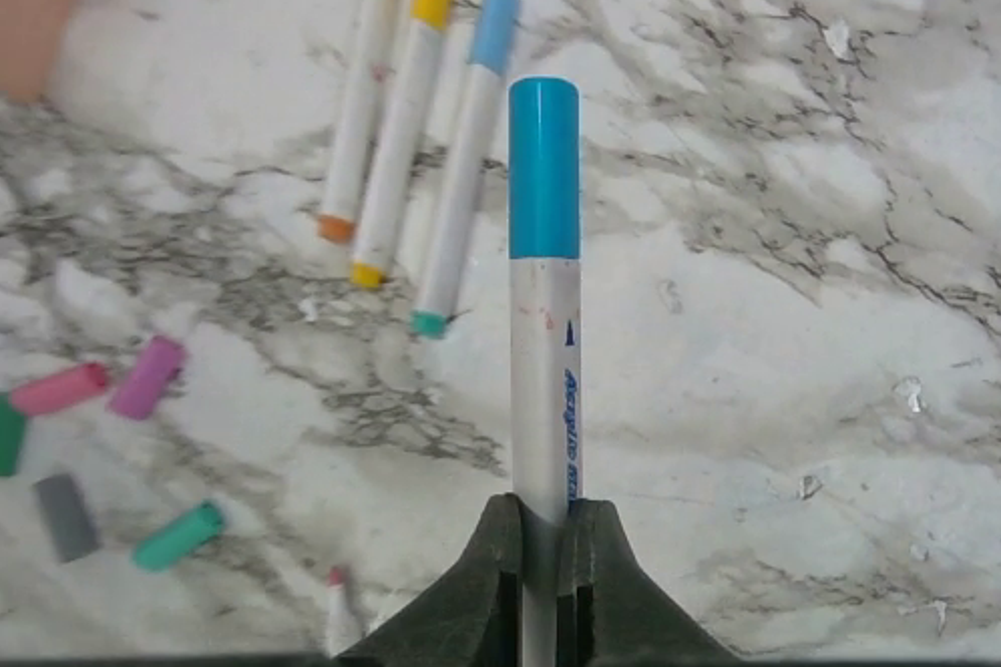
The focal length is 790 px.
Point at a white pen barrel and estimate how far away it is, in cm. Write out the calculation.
Position in the image: (455, 209)
Endpoints: (433, 313), (486, 68)
Size in pixels = √((486 − 433)² + (313 − 68)²) = 251 px
Physical size ≈ 8.5 cm
Distance = focal length × physical size ÷ size in pixels = 790 × 8.5 ÷ 251 = 26.8 cm
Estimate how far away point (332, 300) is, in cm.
28.1
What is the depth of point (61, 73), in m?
0.29
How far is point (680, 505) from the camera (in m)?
0.27
